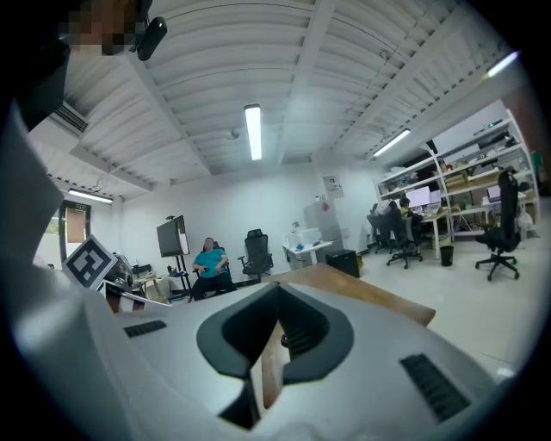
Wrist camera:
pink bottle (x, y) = can't see any pink bottle
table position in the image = (x=366, y=289)
